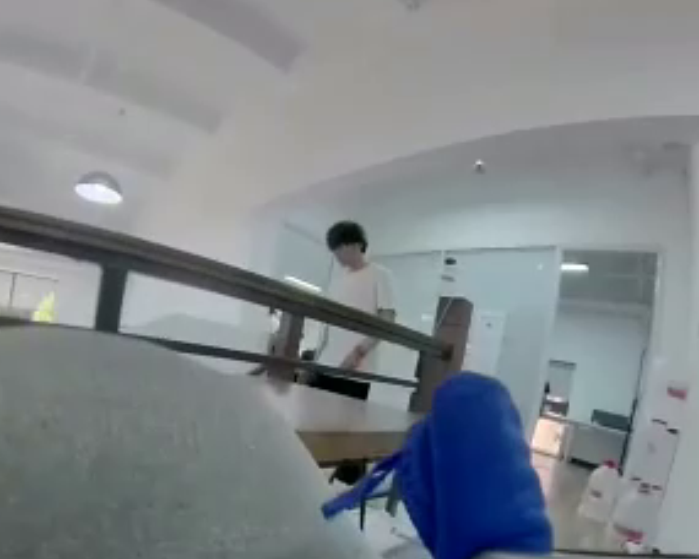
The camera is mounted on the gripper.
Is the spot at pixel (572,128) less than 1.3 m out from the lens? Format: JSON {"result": false}
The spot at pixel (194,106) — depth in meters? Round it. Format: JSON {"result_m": 4.1}
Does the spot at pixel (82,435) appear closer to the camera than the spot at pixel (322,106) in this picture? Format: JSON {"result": true}
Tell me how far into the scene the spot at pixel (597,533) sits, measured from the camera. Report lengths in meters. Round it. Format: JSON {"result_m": 2.0}
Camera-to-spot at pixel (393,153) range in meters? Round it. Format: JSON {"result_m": 2.5}
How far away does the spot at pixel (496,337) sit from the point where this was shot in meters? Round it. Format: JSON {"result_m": 3.6}
